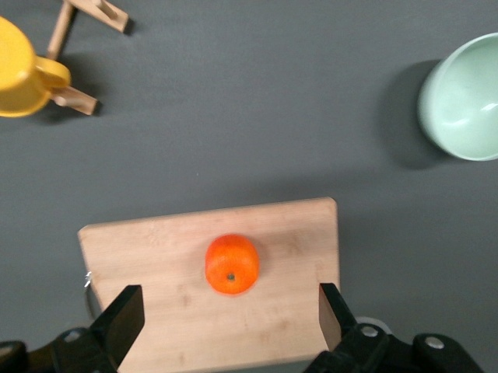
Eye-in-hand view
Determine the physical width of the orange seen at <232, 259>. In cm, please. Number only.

6.3

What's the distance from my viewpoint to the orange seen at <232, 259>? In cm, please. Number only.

34.8

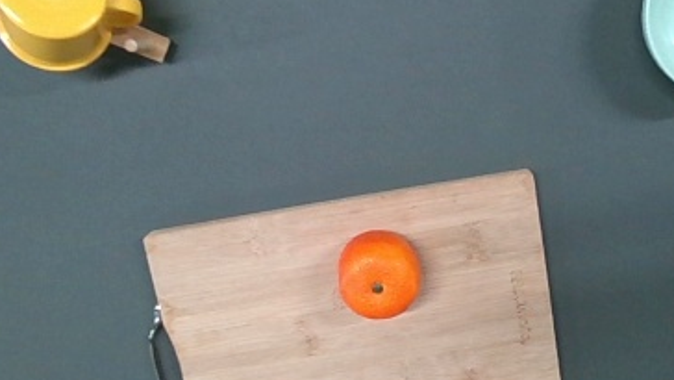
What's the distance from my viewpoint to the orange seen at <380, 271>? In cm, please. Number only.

56.4

